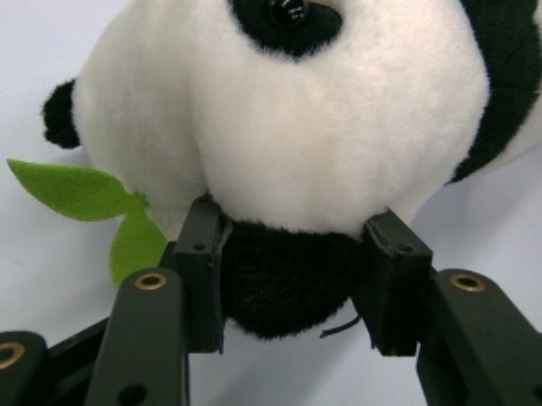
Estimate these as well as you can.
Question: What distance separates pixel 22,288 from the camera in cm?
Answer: Somewhere near 12.7cm.

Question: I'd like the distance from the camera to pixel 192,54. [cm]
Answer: 10.0cm.

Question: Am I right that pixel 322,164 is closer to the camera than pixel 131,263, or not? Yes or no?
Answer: yes

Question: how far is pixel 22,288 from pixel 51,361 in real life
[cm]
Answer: About 8.7cm, straight-line.

